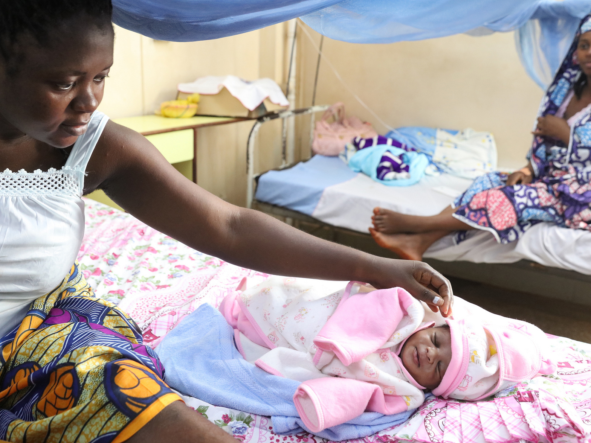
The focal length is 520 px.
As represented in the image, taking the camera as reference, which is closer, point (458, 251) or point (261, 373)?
point (261, 373)

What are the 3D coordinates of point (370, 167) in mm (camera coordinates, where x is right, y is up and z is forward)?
(475, 345, 3349)

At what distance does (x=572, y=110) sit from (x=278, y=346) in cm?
234

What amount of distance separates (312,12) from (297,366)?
0.88 m

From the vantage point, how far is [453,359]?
3.59 feet

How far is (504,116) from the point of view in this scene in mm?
3917

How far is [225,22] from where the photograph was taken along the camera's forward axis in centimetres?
126

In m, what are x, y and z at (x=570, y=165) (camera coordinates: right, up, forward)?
(1.35, 0.28, 2.64)

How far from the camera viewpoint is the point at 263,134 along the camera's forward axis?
444 cm

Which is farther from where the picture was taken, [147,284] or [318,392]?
[147,284]

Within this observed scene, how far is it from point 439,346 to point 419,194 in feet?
6.51

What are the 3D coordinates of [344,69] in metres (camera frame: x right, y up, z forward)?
(0.42, 1.29, 4.46)

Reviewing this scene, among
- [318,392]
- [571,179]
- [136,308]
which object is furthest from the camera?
[571,179]

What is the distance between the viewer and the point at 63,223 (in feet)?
3.02

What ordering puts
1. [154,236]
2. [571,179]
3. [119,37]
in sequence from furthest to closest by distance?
1. [119,37]
2. [571,179]
3. [154,236]

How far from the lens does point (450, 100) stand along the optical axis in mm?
4089

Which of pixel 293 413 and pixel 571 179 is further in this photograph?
pixel 571 179

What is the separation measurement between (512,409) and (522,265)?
5.39 feet

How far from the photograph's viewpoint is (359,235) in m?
2.94

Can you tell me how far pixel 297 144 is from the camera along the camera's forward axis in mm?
4769

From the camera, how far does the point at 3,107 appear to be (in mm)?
784

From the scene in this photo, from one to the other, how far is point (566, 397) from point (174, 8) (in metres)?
1.19

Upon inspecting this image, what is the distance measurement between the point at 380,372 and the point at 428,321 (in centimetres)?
19
